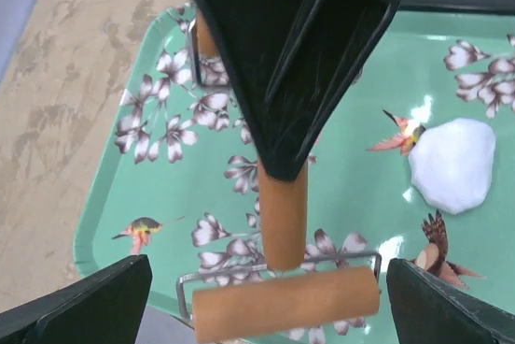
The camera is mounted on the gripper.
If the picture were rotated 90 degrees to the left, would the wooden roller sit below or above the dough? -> Below.
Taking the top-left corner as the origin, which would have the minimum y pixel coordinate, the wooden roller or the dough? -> The dough.
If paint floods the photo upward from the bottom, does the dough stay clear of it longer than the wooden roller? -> Yes.
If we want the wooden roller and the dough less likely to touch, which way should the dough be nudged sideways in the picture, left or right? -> Right.
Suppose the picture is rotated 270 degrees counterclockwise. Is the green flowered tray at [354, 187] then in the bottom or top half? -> Bottom.
